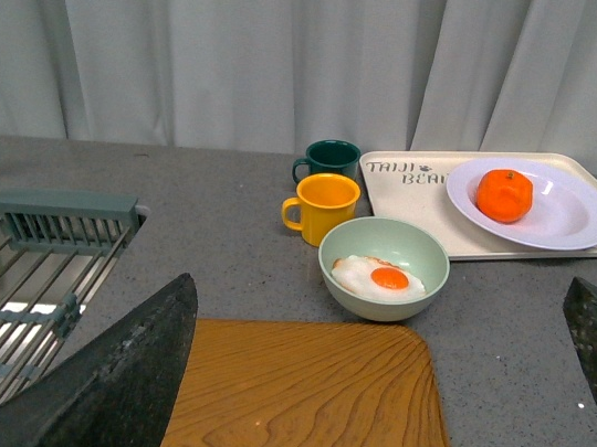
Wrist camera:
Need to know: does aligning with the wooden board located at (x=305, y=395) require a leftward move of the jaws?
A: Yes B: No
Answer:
A
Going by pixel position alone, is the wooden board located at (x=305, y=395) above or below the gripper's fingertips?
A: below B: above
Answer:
A
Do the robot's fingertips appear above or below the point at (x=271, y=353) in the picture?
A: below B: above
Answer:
B
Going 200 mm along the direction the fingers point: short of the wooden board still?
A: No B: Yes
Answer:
A
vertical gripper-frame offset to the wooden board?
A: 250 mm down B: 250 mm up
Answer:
A
